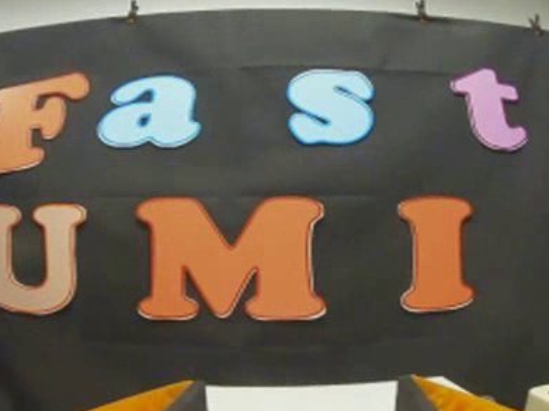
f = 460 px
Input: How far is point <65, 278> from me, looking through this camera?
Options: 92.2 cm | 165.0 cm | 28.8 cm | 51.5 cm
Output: 92.2 cm
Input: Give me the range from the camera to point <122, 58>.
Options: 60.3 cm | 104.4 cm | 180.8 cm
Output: 104.4 cm
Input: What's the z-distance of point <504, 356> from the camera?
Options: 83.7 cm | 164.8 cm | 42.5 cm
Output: 83.7 cm
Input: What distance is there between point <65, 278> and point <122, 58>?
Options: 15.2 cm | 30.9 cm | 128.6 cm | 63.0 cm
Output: 63.0 cm
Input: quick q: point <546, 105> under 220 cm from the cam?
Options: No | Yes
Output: Yes
